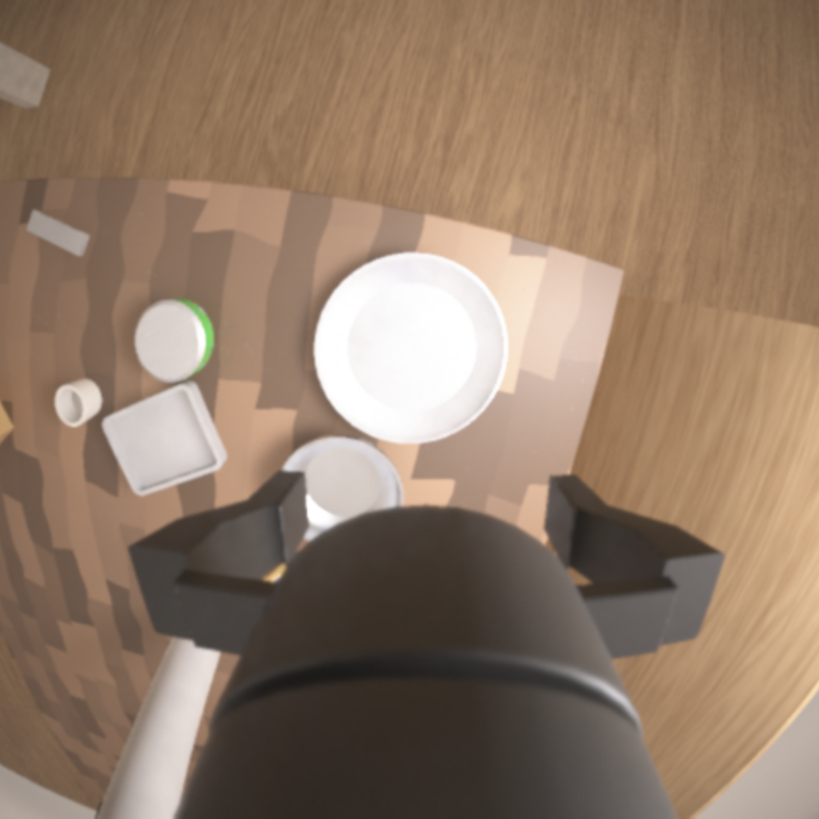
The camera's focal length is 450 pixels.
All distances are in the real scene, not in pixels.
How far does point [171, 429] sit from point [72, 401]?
14.6cm
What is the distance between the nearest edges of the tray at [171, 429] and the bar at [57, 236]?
18.7cm
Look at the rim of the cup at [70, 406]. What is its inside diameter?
4.1cm
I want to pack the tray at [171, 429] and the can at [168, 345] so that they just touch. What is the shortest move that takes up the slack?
0.6cm
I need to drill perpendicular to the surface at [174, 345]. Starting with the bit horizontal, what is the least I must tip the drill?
90°
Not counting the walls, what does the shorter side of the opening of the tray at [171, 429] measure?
9.2cm
